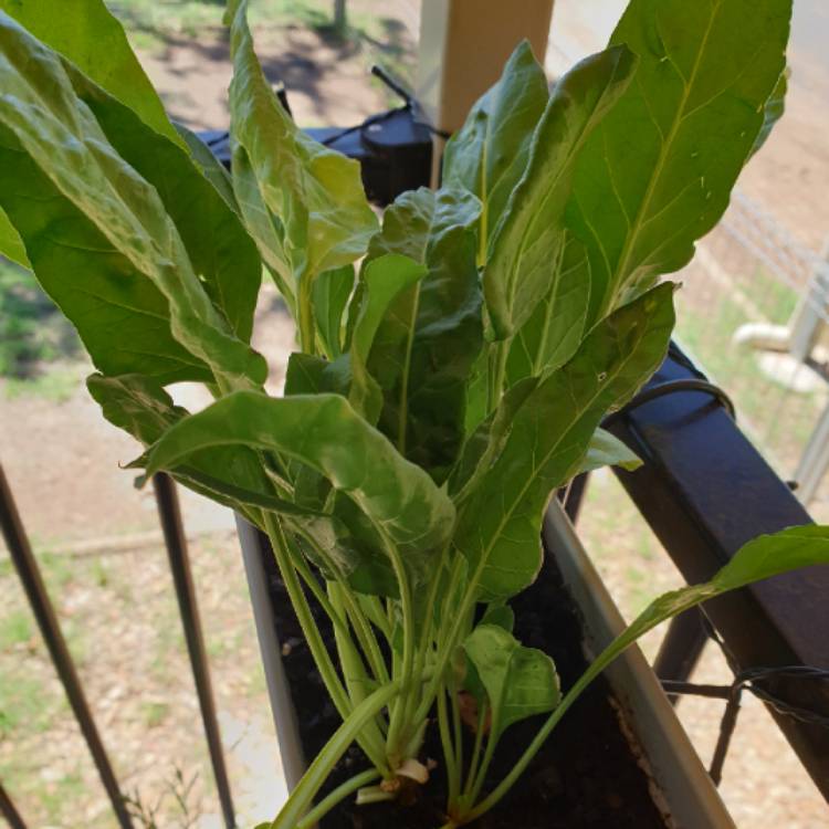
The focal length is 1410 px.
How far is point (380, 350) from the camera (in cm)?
55.6
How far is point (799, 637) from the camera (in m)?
0.64
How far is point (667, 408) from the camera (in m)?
0.77
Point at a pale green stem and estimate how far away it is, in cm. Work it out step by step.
Position in the image: (314, 636)
Endpoints: (263, 512), (382, 773)
Size in pixels = sqrt((382 - 263)^2 + (773 - 512)^2) = 287 px
Physical size ≈ 13.3 cm
Distance from the camera = focal length * physical size / size in pixels = 1410 * 13.3 / 287 = 65.3 cm
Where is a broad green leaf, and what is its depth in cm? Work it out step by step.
Position in the image: (556, 441)
Endpoints: (472, 580), (664, 284)
Size in pixels = sqrt((664 - 472)^2 + (580 - 284)^2) = 353 px
Physical size ≈ 14.1 cm
Distance from the camera = focal length * physical size / size in pixels = 1410 * 14.1 / 353 = 56.3 cm
